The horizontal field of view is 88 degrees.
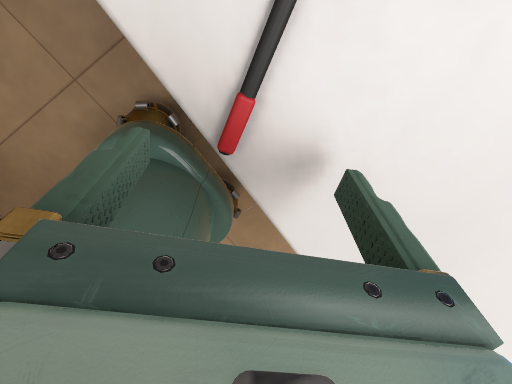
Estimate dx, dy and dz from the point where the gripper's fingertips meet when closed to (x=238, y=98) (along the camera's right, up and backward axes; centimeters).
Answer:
(-0.7, 3.8, 0.0)

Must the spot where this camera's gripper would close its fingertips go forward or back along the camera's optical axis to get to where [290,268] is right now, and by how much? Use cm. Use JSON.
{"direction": "back", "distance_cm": 8.7}

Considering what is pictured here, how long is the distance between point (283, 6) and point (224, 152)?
0.280 ft

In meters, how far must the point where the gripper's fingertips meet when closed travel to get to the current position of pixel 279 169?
0.043

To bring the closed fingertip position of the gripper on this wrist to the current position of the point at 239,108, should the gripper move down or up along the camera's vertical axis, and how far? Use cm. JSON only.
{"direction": "up", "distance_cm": 3.4}

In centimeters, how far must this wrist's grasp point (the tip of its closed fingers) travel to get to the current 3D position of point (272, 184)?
4.9

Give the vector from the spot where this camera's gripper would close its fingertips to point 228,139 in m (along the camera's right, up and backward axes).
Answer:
(-0.014, 0.018, -0.014)

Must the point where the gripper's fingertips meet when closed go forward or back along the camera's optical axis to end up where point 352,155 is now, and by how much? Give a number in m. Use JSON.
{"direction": "forward", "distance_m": 0.034}

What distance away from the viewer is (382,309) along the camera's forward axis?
61 millimetres

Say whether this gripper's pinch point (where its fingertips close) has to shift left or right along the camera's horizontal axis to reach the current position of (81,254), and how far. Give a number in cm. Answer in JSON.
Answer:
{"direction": "left", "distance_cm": 3.3}

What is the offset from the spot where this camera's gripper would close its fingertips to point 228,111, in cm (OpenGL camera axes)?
(-1.4, 3.5, -1.3)

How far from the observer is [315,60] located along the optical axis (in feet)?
0.492

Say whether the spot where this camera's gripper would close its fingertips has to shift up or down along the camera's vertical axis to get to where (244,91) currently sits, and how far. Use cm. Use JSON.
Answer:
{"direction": "up", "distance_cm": 4.2}

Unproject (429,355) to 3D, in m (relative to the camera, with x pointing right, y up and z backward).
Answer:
(0.035, -0.033, -0.054)

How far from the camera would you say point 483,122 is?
0.174 m

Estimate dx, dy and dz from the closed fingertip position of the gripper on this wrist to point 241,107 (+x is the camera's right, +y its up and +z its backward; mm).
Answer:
(-5, 34, -3)

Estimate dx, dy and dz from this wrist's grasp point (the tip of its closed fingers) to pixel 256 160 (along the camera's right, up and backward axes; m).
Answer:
(0.004, 0.007, -0.034)

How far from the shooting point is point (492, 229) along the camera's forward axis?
0.759 feet

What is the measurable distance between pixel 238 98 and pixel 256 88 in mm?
12
